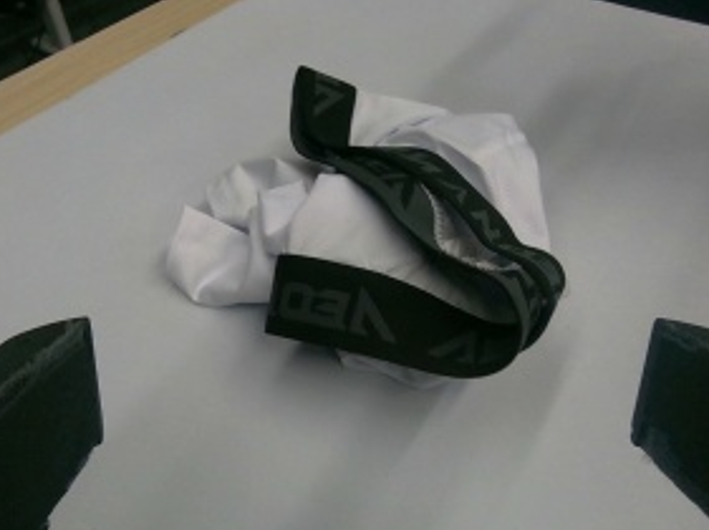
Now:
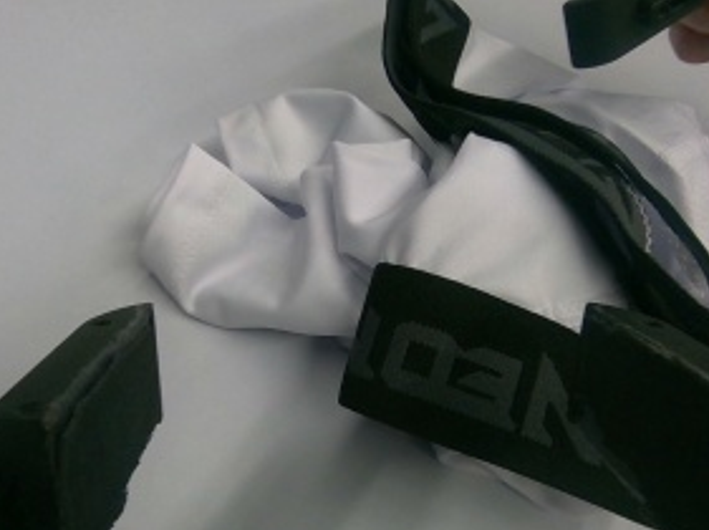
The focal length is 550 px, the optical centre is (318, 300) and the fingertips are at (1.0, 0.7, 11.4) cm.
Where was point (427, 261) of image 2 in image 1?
[298, 249]
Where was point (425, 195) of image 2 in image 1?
[297, 213]
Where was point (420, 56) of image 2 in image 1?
[312, 126]
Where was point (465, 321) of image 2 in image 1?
[317, 277]
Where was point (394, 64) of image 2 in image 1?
[297, 134]
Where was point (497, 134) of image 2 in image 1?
[337, 170]
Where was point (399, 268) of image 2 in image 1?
[286, 256]
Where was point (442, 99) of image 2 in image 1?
[317, 153]
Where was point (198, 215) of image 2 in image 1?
[193, 246]
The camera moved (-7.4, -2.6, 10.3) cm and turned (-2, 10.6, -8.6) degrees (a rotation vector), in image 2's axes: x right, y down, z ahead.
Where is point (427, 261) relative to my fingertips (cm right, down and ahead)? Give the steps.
In image 1: (298, 249)
Lens distortion: small
Without the rotation = (298, 249) rotated by (2, -10.6, 8.6) degrees = (204, 218)
Disparity in x = 204 - 427 = -223 px
Pixels from centre = 204 - 318 = -114 px
Depth = (focal length * move right - pixels from centre * move ahead) / disparity = (550 * (-7.4) - (-114) * 10.3) / (-223) = (-4070 - (-1174.2)) / (-223) = -2895.8 / (-223) = 13.0 cm
Right of the camera = (x - centre x) * depth / focal length = (427 - 318) * 13.0 / 550 = 2.6 cm
Down from the camera = (y - centre y) * depth / focal length = (261 - 300) * 13.0 / 550 = -0.9 cm
From the fingertips = (right, down, depth) - fingertips = (2.6, -0.9, 13.0) - (1.0, 0.7, 11.4) = (1.6, -1.6, 1.6) cm
Between the fingers? no
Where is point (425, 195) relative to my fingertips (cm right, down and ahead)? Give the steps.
In image 1: (297, 213)
Lens distortion: small
Without the rotation = (297, 213) rotated by (2, -10.6, 8.6) degrees = (208, 181)
Disparity in x = 208 - 425 = -217 px
Pixels from centre = 208 - 318 = -110 px
Depth = (focal length * move right - pixels from centre * move ahead) / disparity = (550 * (-7.4) - (-110) * 10.3) / (-217) = (-4070 - (-1133)) / (-217) = -2937 / (-217) = 13.5 cm
Right of the camera = (x - centre x) * depth / focal length = (425 - 318) * 13.5 / 550 = 2.6 cm
Down from the camera = (y - centre y) * depth / focal length = (195 - 300) * 13.5 / 550 = -2.6 cm
From the fingertips = (right, down, depth) - fingertips = (2.6, -2.6, 13.5) - (1.0, 0.7, 11.4) = (1.6, -3.3, 2.1) cm
Between the fingers? no
